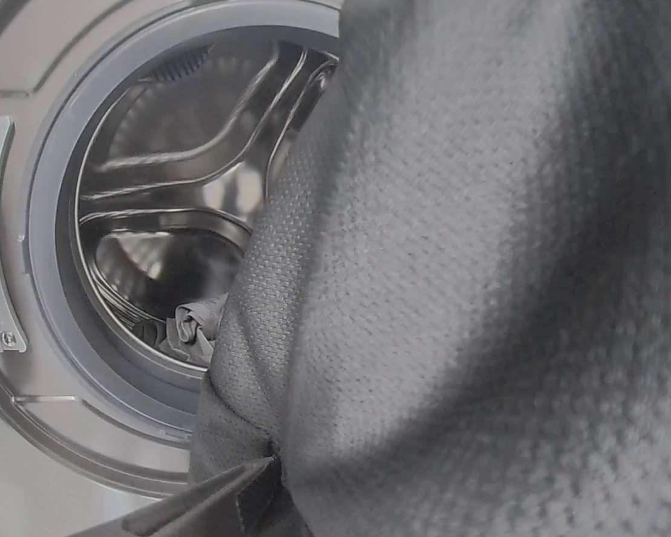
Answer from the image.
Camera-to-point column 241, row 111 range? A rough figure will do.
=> 414 millimetres
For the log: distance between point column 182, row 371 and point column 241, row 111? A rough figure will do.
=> 328 millimetres
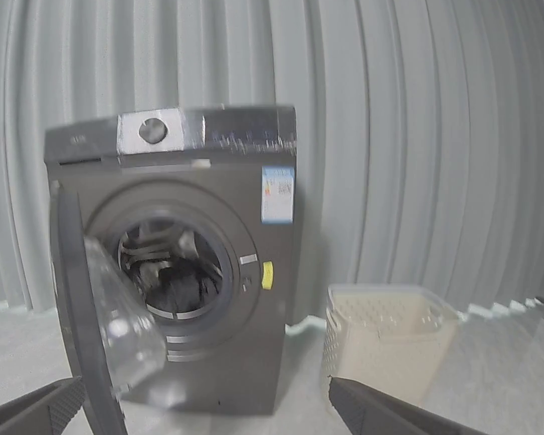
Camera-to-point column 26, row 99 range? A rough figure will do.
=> 836 millimetres
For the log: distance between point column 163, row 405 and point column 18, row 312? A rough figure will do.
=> 1124 millimetres
